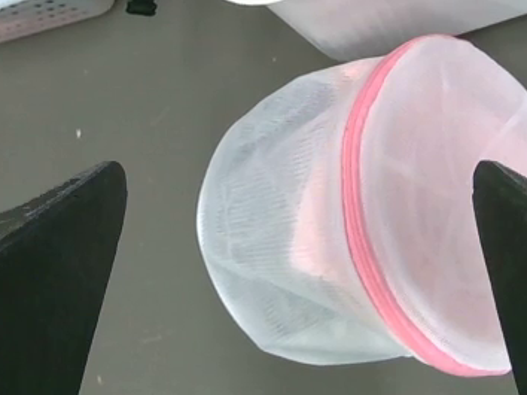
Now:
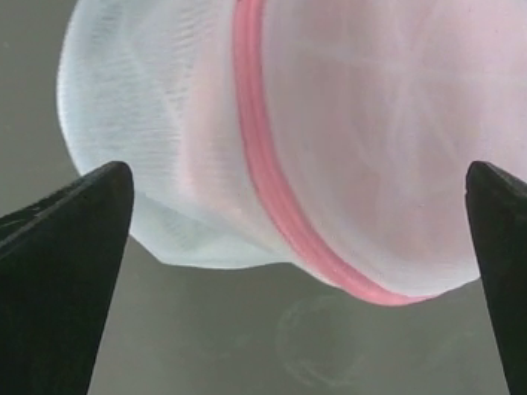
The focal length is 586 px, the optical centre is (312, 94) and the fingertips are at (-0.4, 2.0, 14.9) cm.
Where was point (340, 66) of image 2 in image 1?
[410, 180]
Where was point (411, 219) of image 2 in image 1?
[461, 304]
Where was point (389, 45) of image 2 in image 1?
[445, 177]
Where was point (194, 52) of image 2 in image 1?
[309, 167]
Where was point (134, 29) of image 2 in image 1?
[265, 154]
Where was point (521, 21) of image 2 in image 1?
out of view
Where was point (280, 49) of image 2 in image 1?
[372, 163]
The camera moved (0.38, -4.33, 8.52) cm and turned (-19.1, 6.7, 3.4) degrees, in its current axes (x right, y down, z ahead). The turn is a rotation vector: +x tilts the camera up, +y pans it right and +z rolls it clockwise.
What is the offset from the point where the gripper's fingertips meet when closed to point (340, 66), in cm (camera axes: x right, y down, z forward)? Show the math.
In image 1: (410, 180)
Lens distortion: small
Corrected for the turn = (410, 180) rotated by (19.1, -6.7, -3.4) degrees = (340, -21)
Parallax in y = -21 - 66 = -87 px
Pixels from centre = -21 - 94 = -115 px
Depth = (focal length * move down - pixels from centre * move ahead) / parallax = (586 * (-4.33) - (-115) * 8.52) / (-87) = (-2537.38 - (-979.8)) / (-87) = -1557.58 / (-87) = 17.9 cm
Right of the camera = (x - centre x) * depth / focal length = (340 - 312) * 17.9 / 586 = 0.9 cm
Down from the camera = (y - centre y) * depth / focal length = (66 - 94) * 17.9 / 586 = -0.9 cm
From the fingertips = (right, down, depth) - fingertips = (0.9, -0.9, 17.9) - (-0.4, 2.0, 14.9) = (1.3, -2.9, 3.0) cm
Between the fingers? no
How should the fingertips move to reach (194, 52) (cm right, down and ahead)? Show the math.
In image 1: (309, 167)
Lens distortion: small
Corrected for the turn = (309, 167) rotated by (19.1, -6.7, -3.4) degrees = (237, -29)
Parallax in y = -29 - 52 = -81 px
Pixels from centre = -29 - 94 = -123 px
Depth = (focal length * move down - pixels from centre * move ahead) / parallax = (586 * (-4.33) - (-123) * 8.52) / (-81) = (-2537.38 - (-1047.96)) / (-81) = -1489.42 / (-81) = 18.4 cm
Right of the camera = (x - centre x) * depth / focal length = (194 - 312) * 18.4 / 586 = -3.7 cm
Down from the camera = (y - centre y) * depth / focal length = (52 - 94) * 18.4 / 586 = -1.3 cm
From the fingertips = (right, down, depth) - fingertips = (-3.7, -1.3, 18.4) - (-0.4, 2.0, 14.9) = (-3.3, -3.3, 3.5) cm
Between the fingers? no
